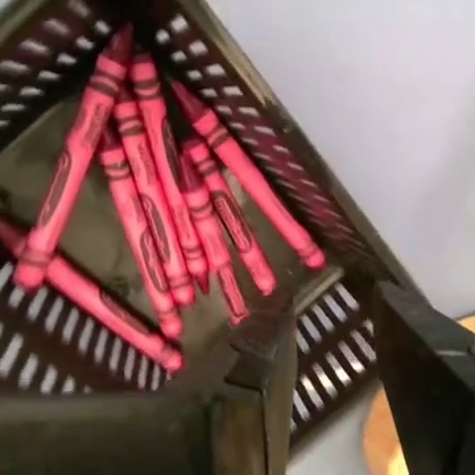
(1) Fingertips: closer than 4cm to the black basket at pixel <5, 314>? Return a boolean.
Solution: false
